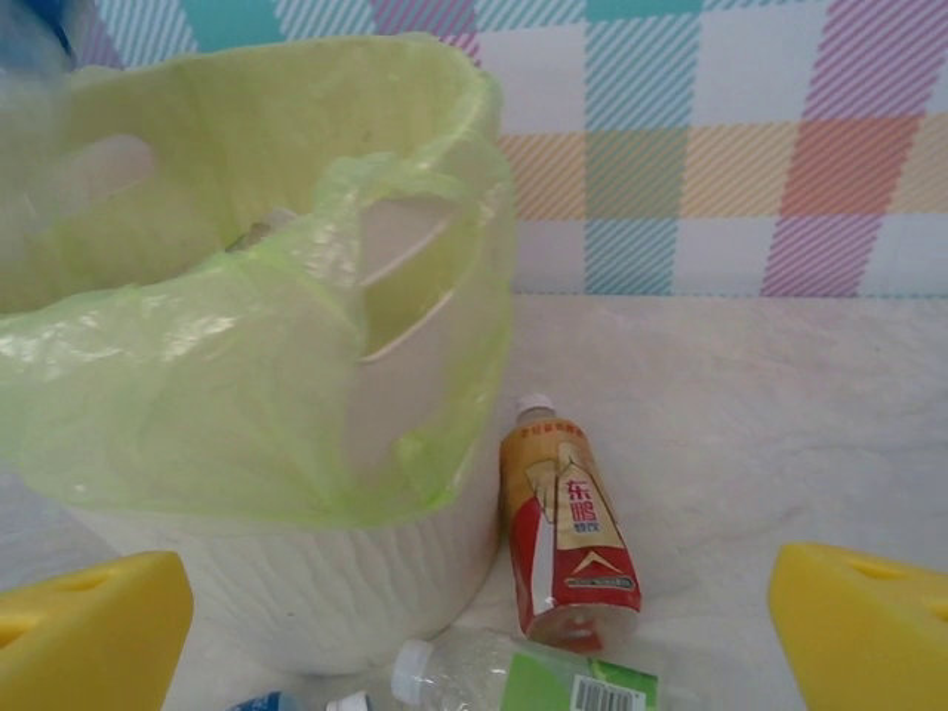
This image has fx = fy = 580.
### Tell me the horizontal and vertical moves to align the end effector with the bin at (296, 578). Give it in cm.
left by 7.8 and down by 13.1

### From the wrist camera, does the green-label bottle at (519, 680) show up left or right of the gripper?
right

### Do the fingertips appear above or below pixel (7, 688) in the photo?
above

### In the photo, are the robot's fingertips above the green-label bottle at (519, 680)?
yes

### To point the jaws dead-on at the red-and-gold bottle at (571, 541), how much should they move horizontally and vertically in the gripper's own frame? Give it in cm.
right by 5.8 and down by 17.3

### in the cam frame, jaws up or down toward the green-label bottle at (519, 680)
down

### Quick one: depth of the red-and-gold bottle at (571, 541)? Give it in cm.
33.9

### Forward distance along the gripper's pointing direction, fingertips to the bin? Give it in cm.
12.1

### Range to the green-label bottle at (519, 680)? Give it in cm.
29.2

